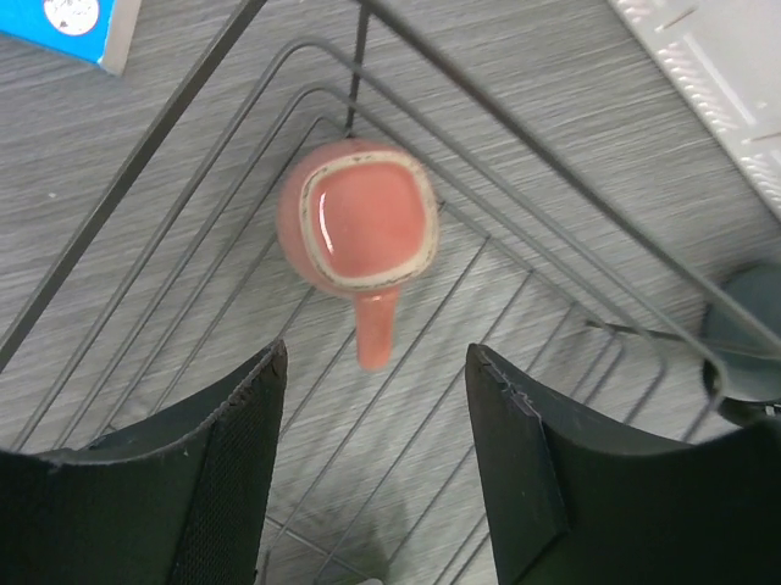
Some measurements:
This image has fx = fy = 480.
Which way would a fan aimed from the salmon-pink cup at the grey mug push the air, left or right as seen by the camera?
[A] right
[B] left
A
Turn the image a quarter turn counterclockwise. Which of the salmon-pink cup or the grey mug would then be further left?
[A] the salmon-pink cup
[B] the grey mug
A
Taking the gripper as zero, is the grey mug's sideways error toward the camera's right or left?
[A] left
[B] right
B
Scanning upward from the bottom edge of the image, which of the grey mug or the salmon-pink cup do you hit first?
[A] the grey mug
[B] the salmon-pink cup
A
